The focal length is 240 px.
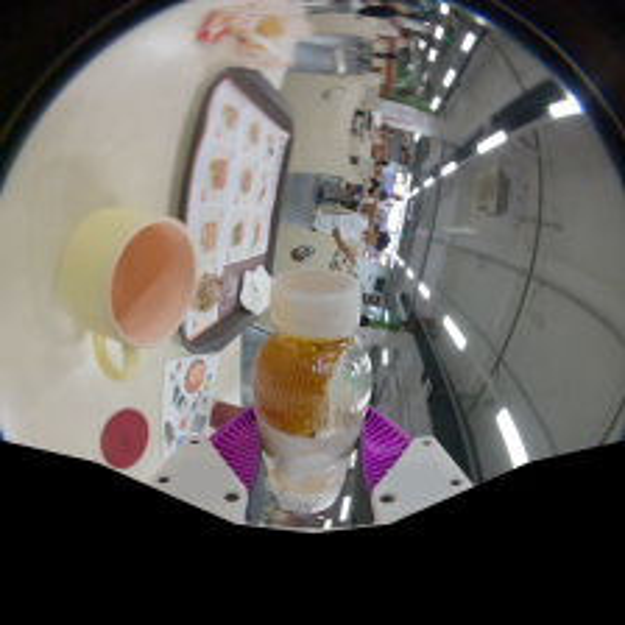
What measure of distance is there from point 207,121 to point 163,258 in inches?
7.18

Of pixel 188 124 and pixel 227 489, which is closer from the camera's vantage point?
pixel 227 489

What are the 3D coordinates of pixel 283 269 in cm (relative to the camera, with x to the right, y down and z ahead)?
(-8.6, -12.3, 69.9)

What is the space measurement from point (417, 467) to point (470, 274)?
19.179ft

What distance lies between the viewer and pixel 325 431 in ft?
0.298

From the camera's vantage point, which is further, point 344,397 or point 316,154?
point 316,154

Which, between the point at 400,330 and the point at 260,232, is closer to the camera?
the point at 260,232

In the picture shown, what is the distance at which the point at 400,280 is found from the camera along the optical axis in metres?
8.010

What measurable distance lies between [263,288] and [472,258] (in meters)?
5.625

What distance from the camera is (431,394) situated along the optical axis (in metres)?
4.531

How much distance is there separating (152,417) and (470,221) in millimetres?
6250

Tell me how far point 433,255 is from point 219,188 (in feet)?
25.368

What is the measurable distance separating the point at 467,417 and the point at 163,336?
5.123 metres

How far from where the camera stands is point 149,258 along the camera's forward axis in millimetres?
166

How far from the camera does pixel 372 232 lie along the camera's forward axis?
241.5 centimetres

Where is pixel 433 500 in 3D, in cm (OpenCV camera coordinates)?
(4.1, 6.4, 5.4)

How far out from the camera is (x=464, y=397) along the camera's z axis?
4.056m

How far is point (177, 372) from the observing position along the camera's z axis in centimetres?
29.7

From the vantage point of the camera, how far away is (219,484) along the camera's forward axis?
0.065m

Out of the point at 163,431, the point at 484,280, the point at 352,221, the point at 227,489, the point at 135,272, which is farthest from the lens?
the point at 484,280

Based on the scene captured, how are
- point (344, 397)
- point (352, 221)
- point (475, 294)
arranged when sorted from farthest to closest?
1. point (475, 294)
2. point (352, 221)
3. point (344, 397)

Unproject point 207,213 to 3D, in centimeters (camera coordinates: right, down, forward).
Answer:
(-13.5, -12.6, 27.5)

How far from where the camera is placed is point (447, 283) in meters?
5.767
